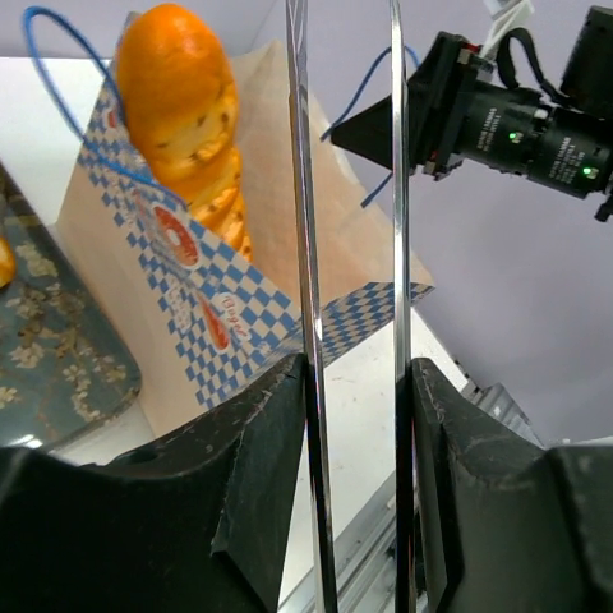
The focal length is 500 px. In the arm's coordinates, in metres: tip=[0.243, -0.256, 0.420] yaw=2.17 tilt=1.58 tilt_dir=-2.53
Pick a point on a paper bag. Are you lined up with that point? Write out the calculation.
Paper bag: at (160, 290)
Going straight down, the gripper lands at: (66, 586)
Offset right in the image ≈ -0.027 m (measured in the arm's xy plane; from this camera angle, the point appears right of the landing spot)
Offset up in the image ≈ 0.218 m
Image right, in the arm's axes = (cos(yaw), sin(yaw)) = (cos(2.17), sin(2.17)) = (-0.564, 0.826)
Image up, in the arm's axes = (-sin(yaw), cos(yaw)) = (-0.826, -0.564)
Move = offset right · image right + offset up · image up = -0.027 · (-0.564, 0.826) + 0.218 · (-0.826, -0.564) = (-0.165, -0.145) m
Target = tip + move = (0.243, -0.256) + (-0.165, -0.145) = (0.078, -0.401) m
Length of the move = √((-0.165)² + (-0.145)²) = 0.220 m
Lined up (within 0.02 m)? 0.220 ≥ 0.02, so no
